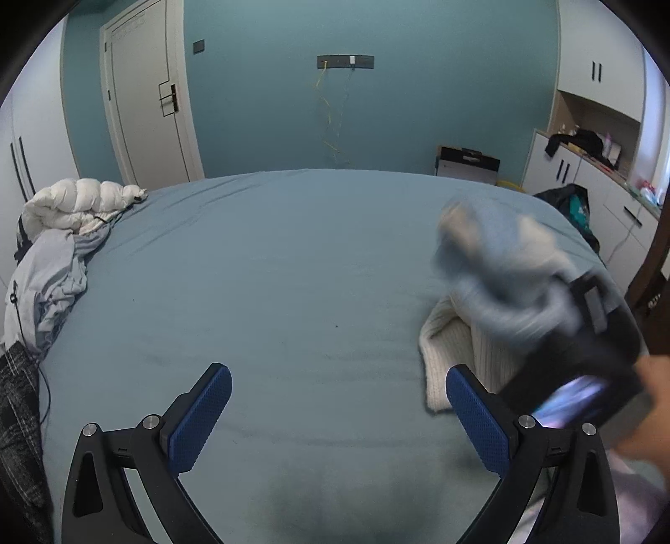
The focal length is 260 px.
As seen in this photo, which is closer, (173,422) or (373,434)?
(173,422)

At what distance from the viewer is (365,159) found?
1.627 meters

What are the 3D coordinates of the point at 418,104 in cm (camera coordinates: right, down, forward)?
(52.0, -122.1, 129.8)

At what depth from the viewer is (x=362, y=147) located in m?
1.558

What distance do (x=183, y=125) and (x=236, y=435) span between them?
199.7 cm

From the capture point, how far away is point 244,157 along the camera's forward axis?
1606 mm

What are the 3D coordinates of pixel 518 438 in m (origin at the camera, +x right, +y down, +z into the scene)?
(0.061, 0.049, 0.061)

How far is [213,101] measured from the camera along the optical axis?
1.238 m

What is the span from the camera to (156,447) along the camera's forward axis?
2.22 inches

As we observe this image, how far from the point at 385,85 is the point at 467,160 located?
0.756 metres

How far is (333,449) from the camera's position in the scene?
8.86 inches

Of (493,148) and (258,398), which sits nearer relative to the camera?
(258,398)

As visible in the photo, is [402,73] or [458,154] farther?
[458,154]

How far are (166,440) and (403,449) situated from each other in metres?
0.230

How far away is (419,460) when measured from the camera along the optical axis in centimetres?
21.2

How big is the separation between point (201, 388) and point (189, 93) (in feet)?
6.570

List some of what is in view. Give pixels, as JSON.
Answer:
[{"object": "pale blue garment", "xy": [50, 276]}, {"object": "dark plaid cloth", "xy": [17, 419]}, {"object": "blue bed sheet", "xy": [293, 272]}, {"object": "dark bag", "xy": [565, 205]}, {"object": "white puffy jacket", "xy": [80, 201]}, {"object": "folded cream knit sweater", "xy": [444, 347]}]

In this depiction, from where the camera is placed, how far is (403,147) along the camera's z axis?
1544 millimetres
